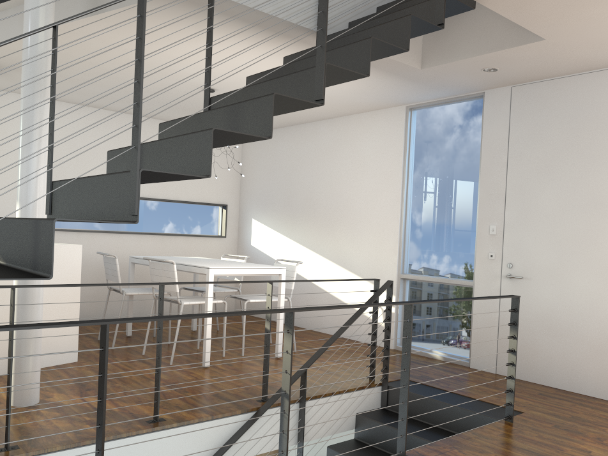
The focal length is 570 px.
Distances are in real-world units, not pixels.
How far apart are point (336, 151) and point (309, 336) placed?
1.88 metres

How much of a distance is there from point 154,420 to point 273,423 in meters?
0.71

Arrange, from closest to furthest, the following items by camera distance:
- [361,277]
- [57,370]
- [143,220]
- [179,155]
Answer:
[179,155], [57,370], [361,277], [143,220]

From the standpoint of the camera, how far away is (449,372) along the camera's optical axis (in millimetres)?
4271

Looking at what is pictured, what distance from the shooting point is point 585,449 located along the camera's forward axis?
2726 millimetres

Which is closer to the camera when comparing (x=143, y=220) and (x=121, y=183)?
(x=121, y=183)

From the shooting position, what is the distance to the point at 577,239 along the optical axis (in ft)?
12.7

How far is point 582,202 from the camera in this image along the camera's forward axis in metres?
3.85

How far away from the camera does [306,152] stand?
20.1 ft

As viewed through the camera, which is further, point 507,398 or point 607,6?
point 507,398

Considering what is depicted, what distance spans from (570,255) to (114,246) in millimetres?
4426

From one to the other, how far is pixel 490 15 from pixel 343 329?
7.23 ft

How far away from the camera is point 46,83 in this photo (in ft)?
10.1

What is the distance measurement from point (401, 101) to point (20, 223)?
148 inches

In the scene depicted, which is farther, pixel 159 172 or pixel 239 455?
pixel 239 455

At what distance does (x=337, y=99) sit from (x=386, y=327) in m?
2.19

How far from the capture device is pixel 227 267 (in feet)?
13.6

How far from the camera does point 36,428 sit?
8.86 ft

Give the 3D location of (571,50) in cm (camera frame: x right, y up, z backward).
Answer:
(164, 109, -350)

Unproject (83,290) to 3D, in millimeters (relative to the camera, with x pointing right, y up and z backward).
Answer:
(-2275, -650, -5852)

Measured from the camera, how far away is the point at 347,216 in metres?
5.59

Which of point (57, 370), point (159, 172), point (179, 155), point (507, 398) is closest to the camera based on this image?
point (159, 172)

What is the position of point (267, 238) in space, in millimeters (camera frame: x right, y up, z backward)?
(-418, -123, -6580)
